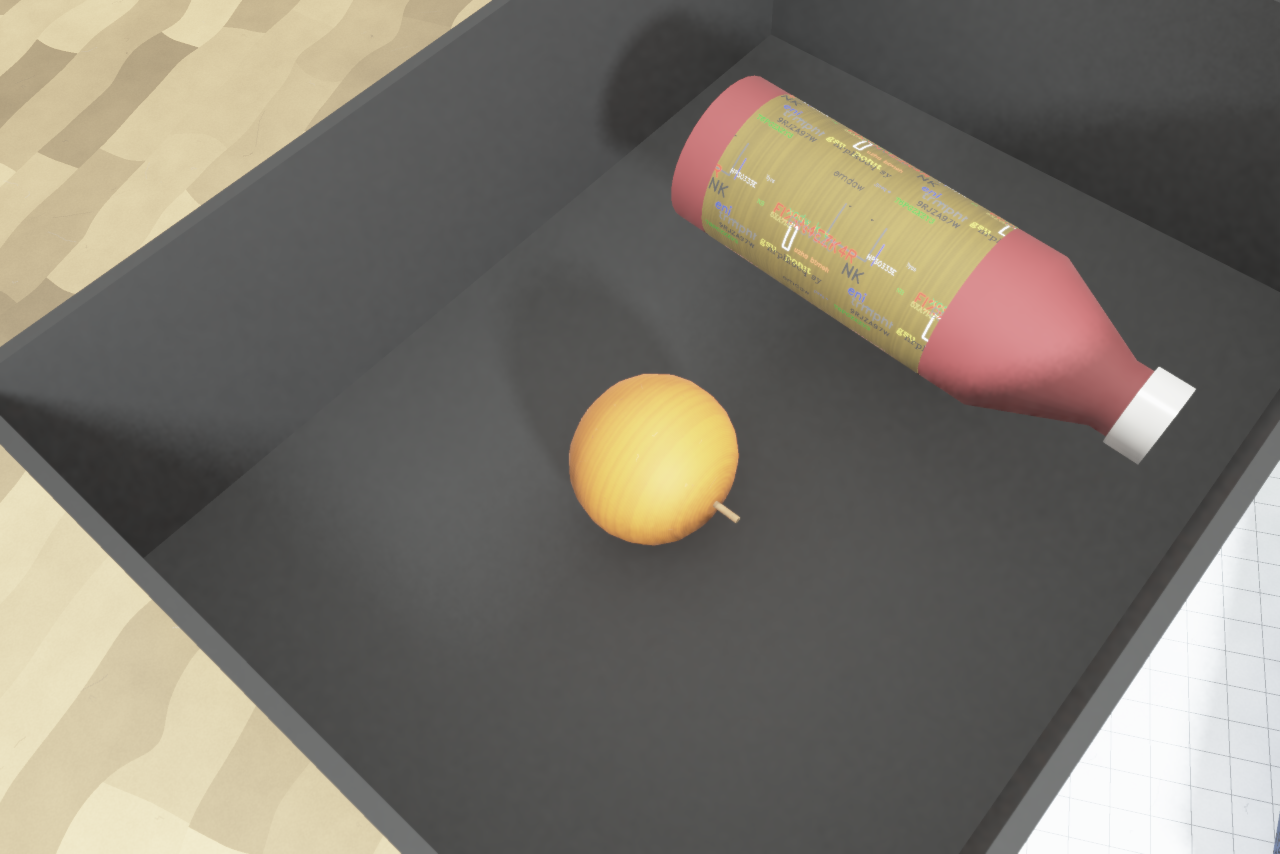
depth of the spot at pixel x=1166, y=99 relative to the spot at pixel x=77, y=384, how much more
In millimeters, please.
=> The extra depth of the spot at pixel x=1166, y=99 over the spot at pixel x=77, y=384 is 92 mm.
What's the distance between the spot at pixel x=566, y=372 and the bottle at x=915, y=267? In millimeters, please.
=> The distance of the spot at pixel x=566, y=372 from the bottle at x=915, y=267 is about 156 mm.
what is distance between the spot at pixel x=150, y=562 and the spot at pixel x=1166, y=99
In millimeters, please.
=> The actual distance between the spot at pixel x=150, y=562 and the spot at pixel x=1166, y=99 is close to 435 mm.
